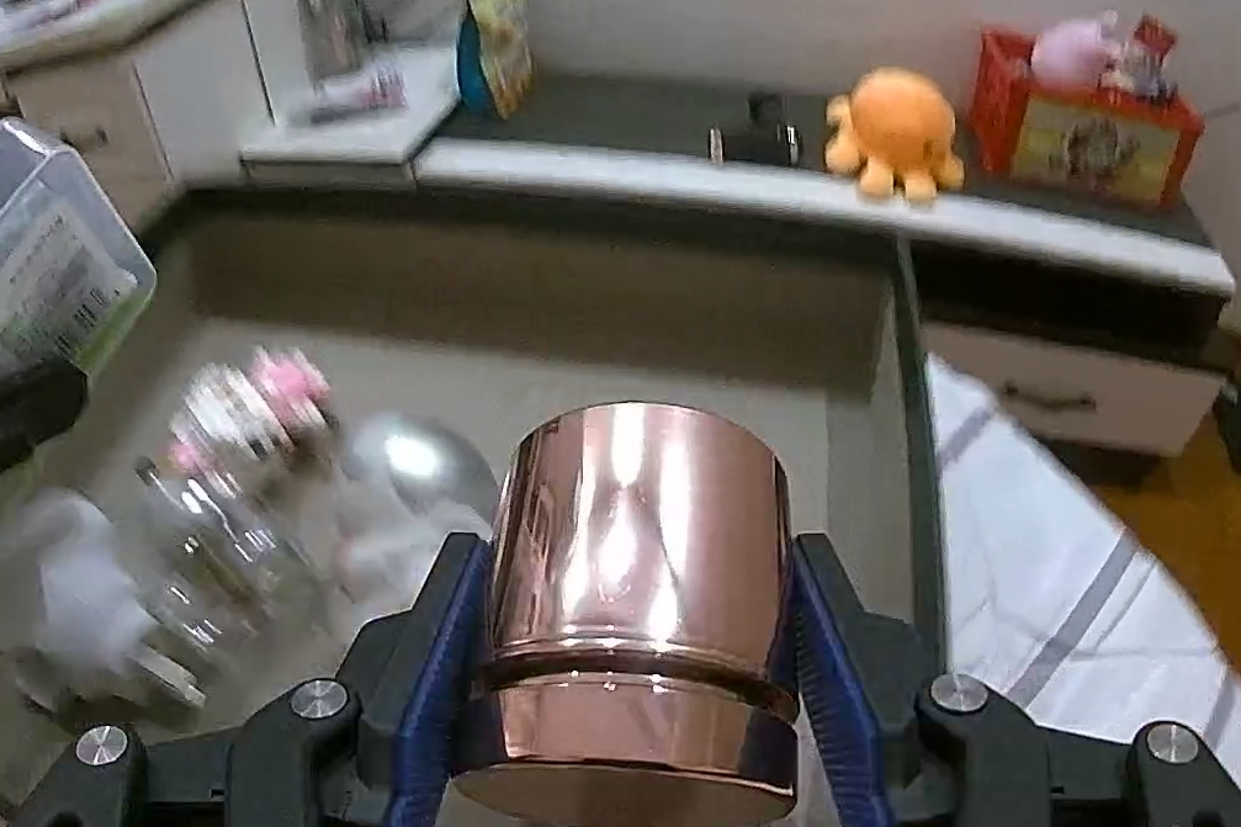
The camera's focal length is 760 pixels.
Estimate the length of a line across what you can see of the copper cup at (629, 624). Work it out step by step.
Actual span ~ 4.1 cm
Edges: (489, 606), (785, 645)
Apparent span = sqrt((785 - 489)**2 + (645 - 606)**2) = 299 px
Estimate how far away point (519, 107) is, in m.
1.123
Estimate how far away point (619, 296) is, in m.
0.258
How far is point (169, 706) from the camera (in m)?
0.163
